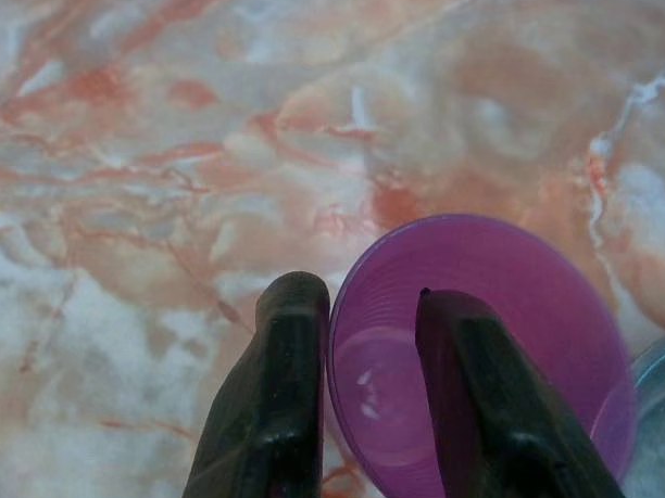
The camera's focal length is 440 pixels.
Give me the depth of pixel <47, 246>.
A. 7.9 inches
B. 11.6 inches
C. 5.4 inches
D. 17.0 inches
A
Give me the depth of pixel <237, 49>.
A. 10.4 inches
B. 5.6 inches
A
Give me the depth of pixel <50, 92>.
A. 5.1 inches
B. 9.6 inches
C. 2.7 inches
B
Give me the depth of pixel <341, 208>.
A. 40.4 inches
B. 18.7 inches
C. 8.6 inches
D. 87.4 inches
C
